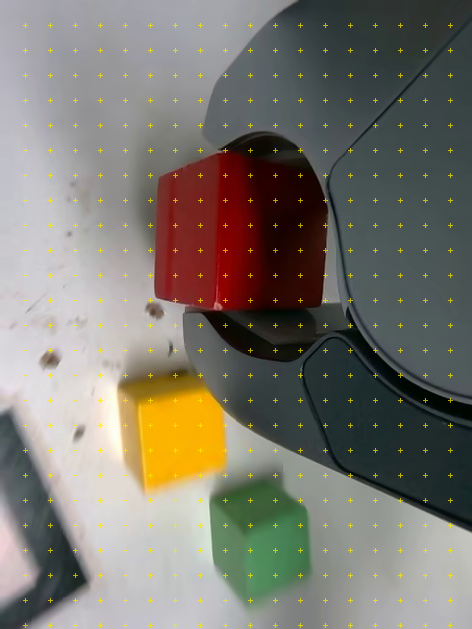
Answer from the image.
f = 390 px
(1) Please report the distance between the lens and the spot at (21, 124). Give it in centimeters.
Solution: Approx. 17.0 centimetres
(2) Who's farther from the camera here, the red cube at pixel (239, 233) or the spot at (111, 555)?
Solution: The spot at (111, 555)
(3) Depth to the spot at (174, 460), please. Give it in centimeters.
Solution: Approx. 17.0 centimetres
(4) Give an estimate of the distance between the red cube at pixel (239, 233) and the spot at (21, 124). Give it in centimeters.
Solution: Approx. 13.8 centimetres
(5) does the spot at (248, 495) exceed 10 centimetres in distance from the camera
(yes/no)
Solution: Yes
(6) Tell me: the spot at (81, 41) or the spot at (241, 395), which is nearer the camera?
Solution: The spot at (241, 395)
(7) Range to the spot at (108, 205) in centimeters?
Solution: Approx. 18.9 centimetres
